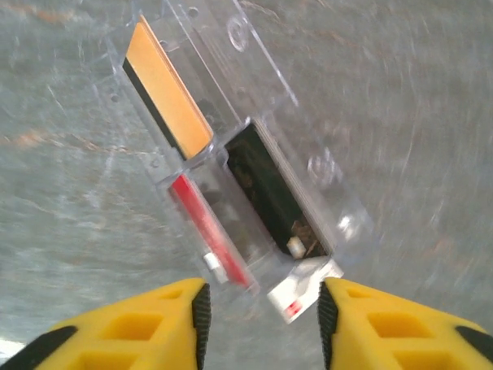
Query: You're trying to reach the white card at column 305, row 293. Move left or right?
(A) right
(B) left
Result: (A) right
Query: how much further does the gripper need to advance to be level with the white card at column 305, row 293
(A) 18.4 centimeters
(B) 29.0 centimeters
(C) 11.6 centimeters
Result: (C) 11.6 centimeters
